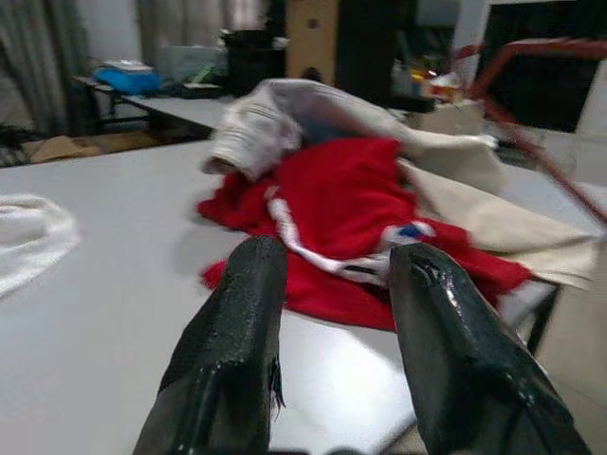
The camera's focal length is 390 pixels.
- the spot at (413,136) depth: 0.439 m
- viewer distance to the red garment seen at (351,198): 0.383 m
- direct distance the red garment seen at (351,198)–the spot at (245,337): 0.330 m
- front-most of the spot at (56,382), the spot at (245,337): the spot at (245,337)
